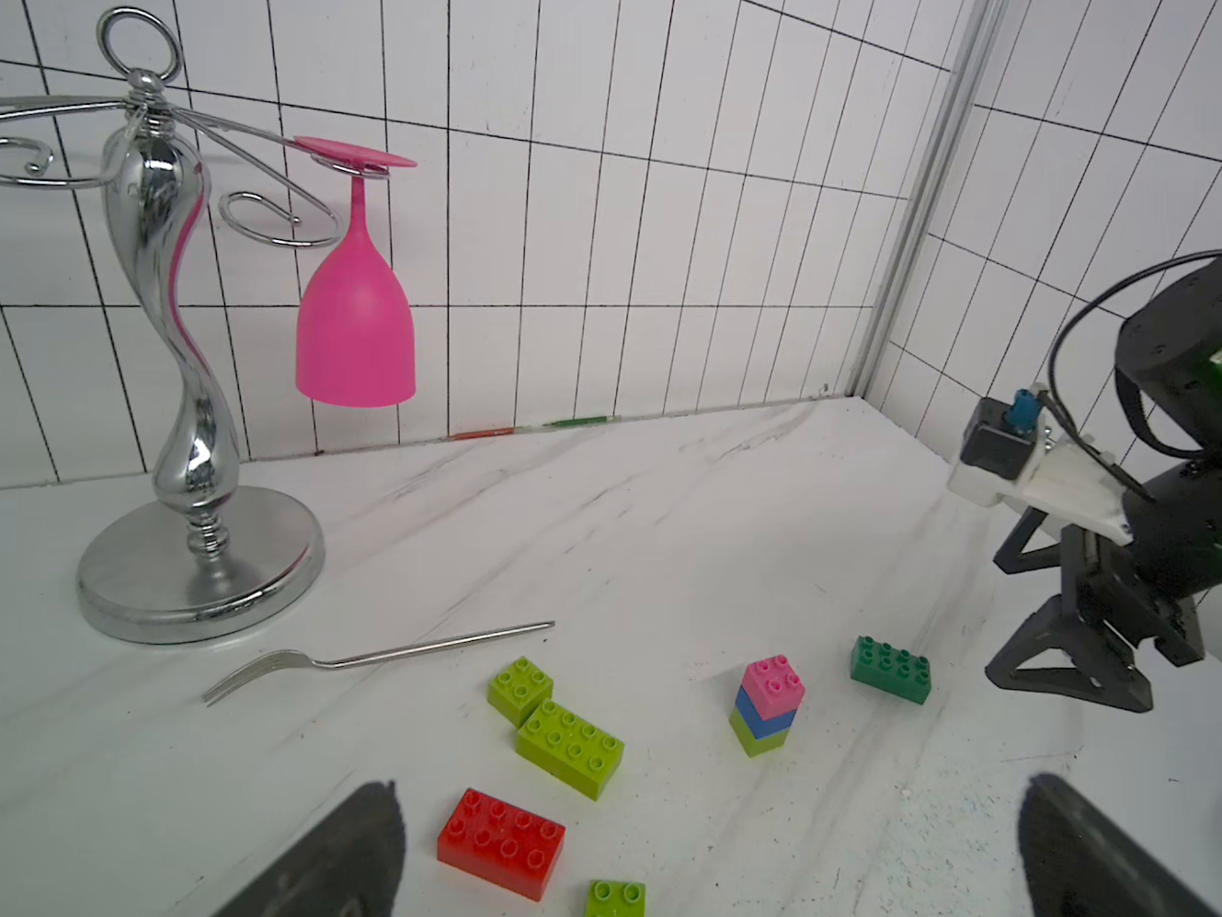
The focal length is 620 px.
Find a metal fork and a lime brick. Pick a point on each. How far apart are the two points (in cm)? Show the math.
Metal fork: at (288, 658), depth ≈ 41.5 cm
Lime brick: at (564, 741), depth ≈ 39.9 cm
Difference across the image ≈ 19.5 cm
Depth difference = 41.5 - 39.9 = 1.6 cm
Total distance = sqrt(difference across the image^2 + depth difference^2) = sqrt(19.5^2 + 1.6^2) = 19.6 cm
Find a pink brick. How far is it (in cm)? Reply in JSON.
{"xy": [771, 684], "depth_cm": 42.7}
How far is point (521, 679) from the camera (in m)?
0.429
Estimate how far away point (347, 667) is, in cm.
42.2
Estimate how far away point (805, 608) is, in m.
0.574
